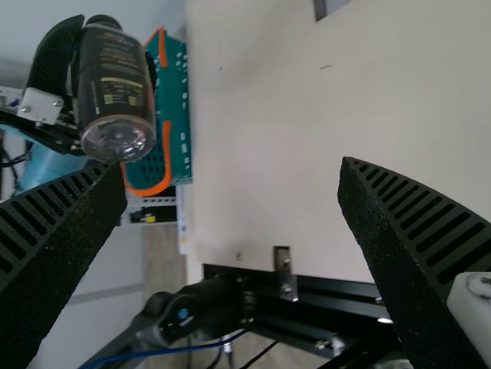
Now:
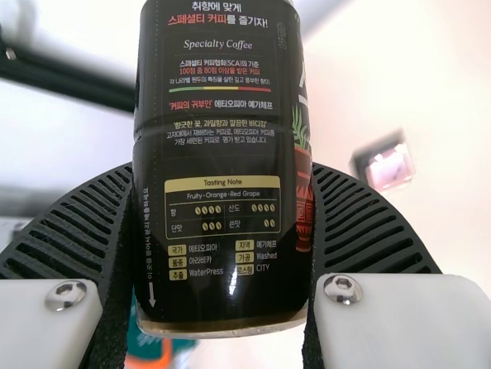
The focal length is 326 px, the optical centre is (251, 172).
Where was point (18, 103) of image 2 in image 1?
out of view
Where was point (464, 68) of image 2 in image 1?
out of view
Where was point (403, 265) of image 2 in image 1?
on the gripper
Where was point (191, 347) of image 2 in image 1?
[185, 180]
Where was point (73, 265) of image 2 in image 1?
on the gripper
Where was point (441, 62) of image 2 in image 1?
out of view
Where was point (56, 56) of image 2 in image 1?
out of view
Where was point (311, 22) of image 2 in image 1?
out of view
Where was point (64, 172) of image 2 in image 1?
hidden
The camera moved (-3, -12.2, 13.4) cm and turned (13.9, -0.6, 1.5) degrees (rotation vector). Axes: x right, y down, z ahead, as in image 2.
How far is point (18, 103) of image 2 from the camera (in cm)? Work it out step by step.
In image 1: out of view, so can't triangulate
Estimated depth ~ 60.7 cm
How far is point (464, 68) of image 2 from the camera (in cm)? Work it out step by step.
In image 1: out of view, so can't triangulate
Estimated depth ~ 29.8 cm
